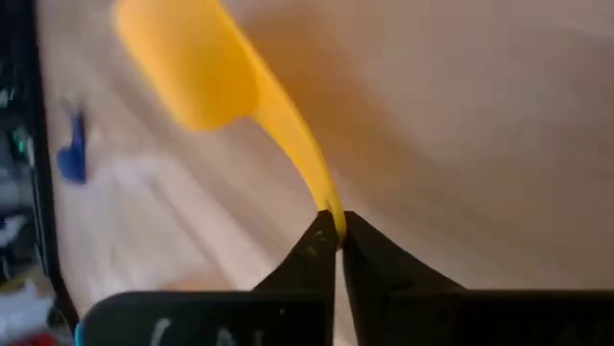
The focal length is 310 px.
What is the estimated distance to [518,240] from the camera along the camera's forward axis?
0.287ft

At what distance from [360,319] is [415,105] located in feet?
0.220

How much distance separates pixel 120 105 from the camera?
270mm

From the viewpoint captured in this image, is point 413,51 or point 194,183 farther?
point 194,183

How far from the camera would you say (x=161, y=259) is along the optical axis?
265 mm

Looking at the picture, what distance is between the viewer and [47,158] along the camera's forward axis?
0.522m

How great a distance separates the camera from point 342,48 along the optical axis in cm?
11.5

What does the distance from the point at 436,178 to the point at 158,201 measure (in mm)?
220

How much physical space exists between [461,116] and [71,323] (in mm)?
783

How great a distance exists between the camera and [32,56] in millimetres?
440

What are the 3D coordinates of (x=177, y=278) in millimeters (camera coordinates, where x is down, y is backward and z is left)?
(82, -249, 106)

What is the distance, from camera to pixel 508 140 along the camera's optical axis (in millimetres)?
85

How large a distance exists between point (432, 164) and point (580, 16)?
5.0cm

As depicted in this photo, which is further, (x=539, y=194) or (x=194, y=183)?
(x=194, y=183)

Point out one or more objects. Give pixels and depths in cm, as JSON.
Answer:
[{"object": "bowl", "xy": [187, 67], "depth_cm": 11.5}]

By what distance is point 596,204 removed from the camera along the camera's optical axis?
0.075 m

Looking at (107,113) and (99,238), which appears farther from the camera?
(99,238)

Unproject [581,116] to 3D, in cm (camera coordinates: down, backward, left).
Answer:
(-1.4, -7.5, -6.6)
